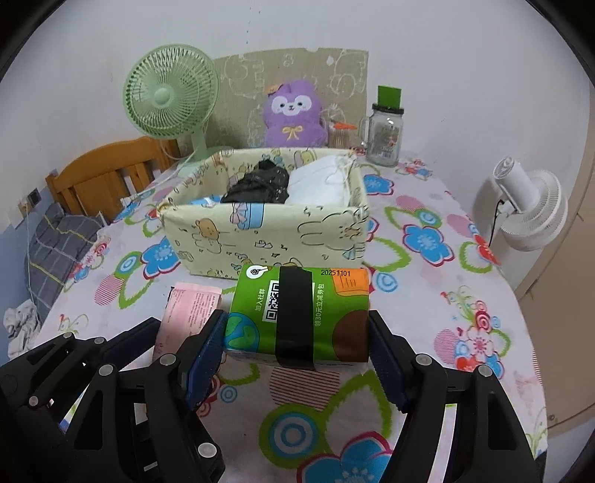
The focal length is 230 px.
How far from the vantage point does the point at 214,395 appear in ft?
0.52

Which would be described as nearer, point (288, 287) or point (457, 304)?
point (288, 287)

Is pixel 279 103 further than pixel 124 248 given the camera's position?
Yes

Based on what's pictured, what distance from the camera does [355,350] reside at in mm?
96

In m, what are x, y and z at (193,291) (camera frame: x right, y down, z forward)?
(-0.071, 0.026, 0.148)

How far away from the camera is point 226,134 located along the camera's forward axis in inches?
22.69

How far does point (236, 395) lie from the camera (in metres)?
0.16

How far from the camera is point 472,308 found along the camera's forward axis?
0.20m

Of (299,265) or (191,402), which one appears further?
(299,265)

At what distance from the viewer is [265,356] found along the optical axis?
0.10 m

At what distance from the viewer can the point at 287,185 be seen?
0.26 meters

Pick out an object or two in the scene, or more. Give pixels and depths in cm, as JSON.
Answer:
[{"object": "green tissue pack", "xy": [297, 316], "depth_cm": 10.7}, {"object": "green fan", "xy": [169, 93], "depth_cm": 30.0}, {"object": "purple plush", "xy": [293, 115], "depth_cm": 43.5}, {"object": "fabric box", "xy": [260, 230], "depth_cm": 18.4}, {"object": "counter", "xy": [427, 297], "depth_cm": 21.7}, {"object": "wooden chair", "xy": [108, 171], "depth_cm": 61.5}]

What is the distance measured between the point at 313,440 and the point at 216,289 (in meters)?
0.14

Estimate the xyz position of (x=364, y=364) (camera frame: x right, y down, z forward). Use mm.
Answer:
(32, 52, 96)

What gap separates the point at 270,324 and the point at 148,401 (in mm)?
67

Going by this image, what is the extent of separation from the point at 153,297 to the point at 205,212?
142mm

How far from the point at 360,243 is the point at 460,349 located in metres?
0.15

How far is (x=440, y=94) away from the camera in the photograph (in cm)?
41.2
